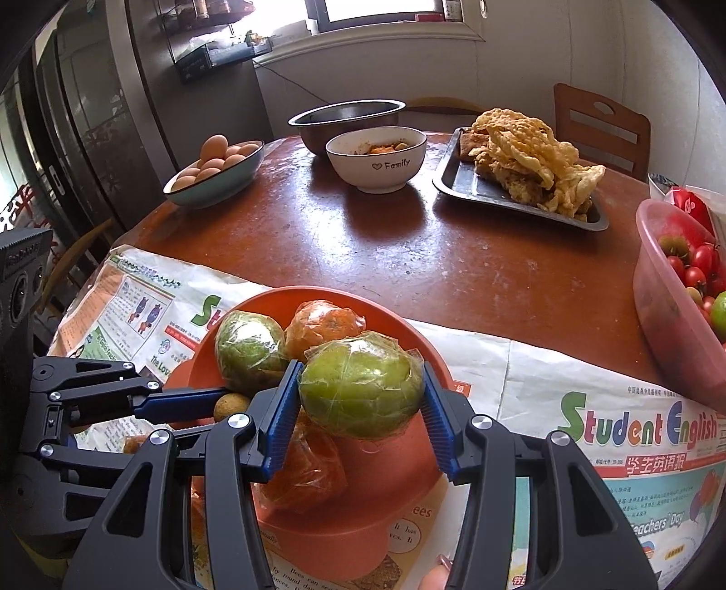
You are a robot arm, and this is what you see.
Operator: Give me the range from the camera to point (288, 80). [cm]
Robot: 84.6
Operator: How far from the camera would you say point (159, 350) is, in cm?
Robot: 19.0
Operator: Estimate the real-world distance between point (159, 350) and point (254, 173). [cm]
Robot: 31.5
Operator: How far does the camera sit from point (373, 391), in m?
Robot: 0.090
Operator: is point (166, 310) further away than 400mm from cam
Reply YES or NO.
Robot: NO
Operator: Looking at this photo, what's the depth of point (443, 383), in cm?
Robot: 12.4
